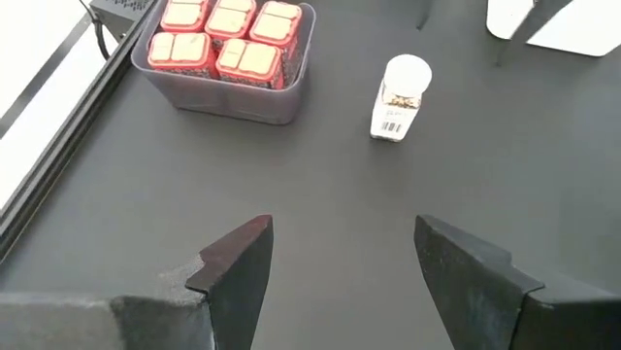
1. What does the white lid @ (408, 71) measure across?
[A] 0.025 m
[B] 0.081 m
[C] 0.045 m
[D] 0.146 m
C
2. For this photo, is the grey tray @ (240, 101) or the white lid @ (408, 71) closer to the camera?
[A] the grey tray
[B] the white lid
B
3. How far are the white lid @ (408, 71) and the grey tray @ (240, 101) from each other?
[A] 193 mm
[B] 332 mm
A
